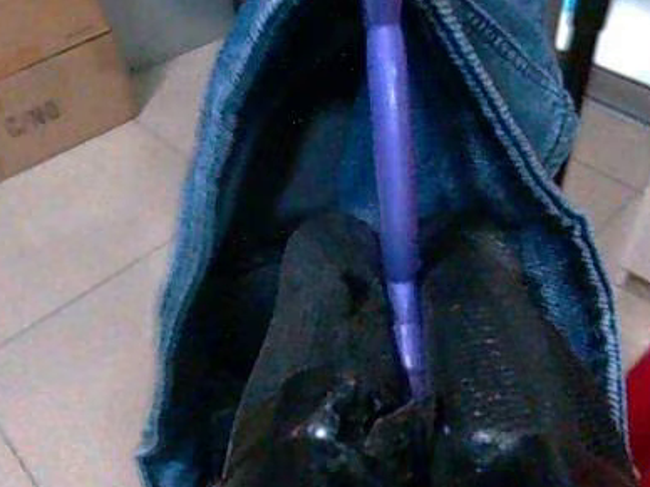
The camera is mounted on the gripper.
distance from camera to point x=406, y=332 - 8 centimetres
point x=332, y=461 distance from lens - 6 centimetres
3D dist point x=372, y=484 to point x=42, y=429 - 101 centimetres
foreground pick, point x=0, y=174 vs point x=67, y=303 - point x=67, y=303
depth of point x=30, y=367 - 102 centimetres
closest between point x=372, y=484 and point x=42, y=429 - point x=372, y=484
